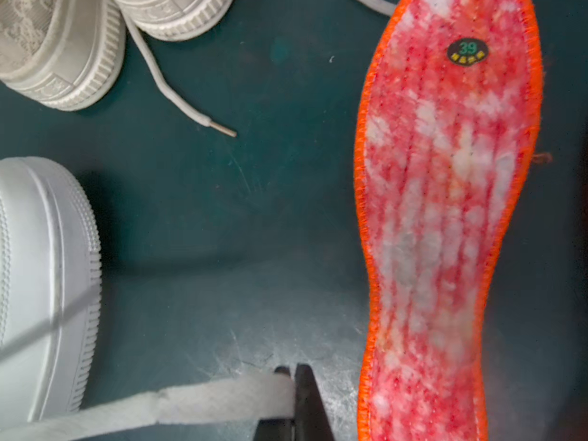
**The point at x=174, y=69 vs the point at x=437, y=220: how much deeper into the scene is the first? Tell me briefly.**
Approximately 6.0 centimeters.

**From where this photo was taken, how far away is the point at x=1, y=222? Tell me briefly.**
Depth: 16.0 centimeters.

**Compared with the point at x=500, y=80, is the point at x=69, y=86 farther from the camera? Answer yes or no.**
Yes

